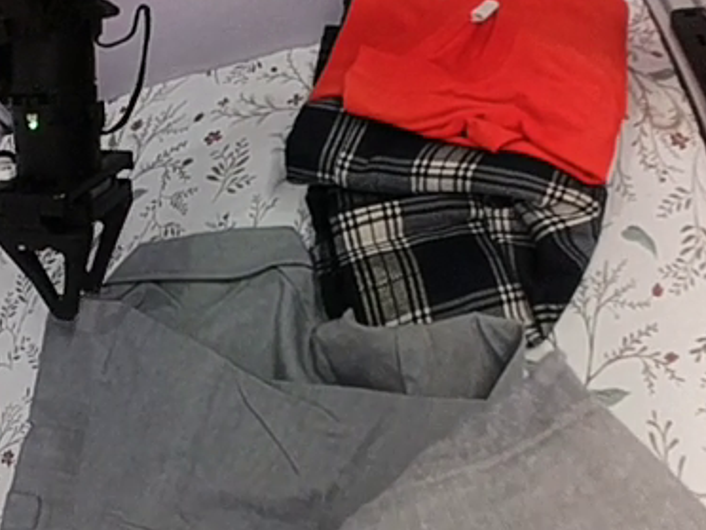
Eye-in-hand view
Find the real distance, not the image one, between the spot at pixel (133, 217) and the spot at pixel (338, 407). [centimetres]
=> 27.6
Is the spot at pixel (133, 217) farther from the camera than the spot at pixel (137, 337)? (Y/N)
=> Y
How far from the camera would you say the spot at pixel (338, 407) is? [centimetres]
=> 35.3
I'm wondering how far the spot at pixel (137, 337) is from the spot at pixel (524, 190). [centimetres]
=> 27.2
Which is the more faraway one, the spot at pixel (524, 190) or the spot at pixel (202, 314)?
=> spot at pixel (202, 314)
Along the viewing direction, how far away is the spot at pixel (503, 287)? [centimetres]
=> 37.0
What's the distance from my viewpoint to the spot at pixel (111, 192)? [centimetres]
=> 39.5
